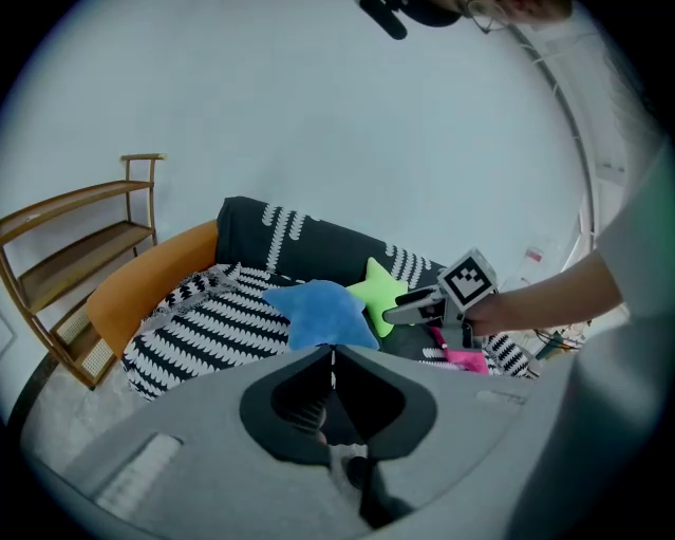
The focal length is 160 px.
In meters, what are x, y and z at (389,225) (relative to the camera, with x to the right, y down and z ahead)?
(0.265, -0.227, 0.777)

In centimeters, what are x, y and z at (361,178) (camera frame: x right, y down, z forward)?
(11.1, -42.0, 66.2)

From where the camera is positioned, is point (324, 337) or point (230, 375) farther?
point (324, 337)

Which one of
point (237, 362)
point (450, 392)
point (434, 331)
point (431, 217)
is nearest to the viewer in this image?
point (450, 392)

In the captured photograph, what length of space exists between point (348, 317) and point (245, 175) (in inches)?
29.17

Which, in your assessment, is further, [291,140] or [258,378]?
[291,140]

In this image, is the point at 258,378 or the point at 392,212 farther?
the point at 392,212

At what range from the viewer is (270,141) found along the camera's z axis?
0.55 metres

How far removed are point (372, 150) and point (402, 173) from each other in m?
0.18

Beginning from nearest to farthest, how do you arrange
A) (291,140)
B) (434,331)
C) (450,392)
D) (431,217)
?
1. (450,392)
2. (291,140)
3. (434,331)
4. (431,217)

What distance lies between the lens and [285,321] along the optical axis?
0.50m

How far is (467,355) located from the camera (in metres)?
0.49

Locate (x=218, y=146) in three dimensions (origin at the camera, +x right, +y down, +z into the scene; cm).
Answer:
(-54.5, -56.7, 51.2)

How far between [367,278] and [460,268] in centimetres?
52.8

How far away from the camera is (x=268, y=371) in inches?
2.65

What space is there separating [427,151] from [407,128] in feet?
0.48

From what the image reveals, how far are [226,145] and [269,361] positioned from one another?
889 mm

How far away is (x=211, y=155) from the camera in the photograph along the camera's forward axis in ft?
1.73

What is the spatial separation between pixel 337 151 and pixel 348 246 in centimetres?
43.0

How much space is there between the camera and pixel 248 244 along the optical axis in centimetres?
65.2

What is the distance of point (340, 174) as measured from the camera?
2.134 ft

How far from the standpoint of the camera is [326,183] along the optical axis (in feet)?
2.18

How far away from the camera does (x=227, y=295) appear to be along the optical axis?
1.613 feet
